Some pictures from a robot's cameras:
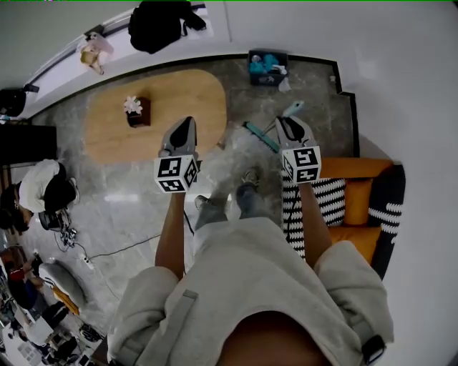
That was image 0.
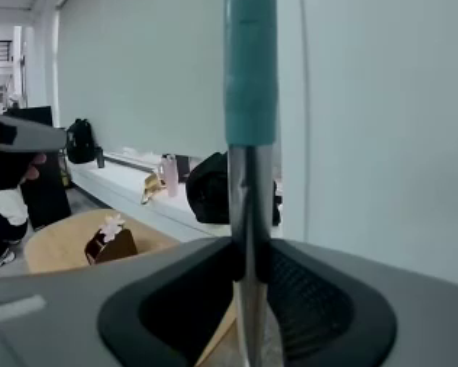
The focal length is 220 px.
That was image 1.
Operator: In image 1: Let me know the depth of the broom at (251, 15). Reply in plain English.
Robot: Maybe 68 mm.
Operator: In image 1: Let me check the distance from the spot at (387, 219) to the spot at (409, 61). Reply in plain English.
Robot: Around 510 mm, point to point.
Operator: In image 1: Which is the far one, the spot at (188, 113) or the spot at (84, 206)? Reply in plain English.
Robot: the spot at (84, 206)
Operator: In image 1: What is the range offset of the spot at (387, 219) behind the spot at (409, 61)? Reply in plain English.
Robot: The spot at (387, 219) sits 204 mm further back.
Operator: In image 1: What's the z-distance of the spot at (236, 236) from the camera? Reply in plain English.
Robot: Close to 109 mm.
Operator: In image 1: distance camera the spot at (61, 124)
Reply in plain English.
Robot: About 2798 mm.
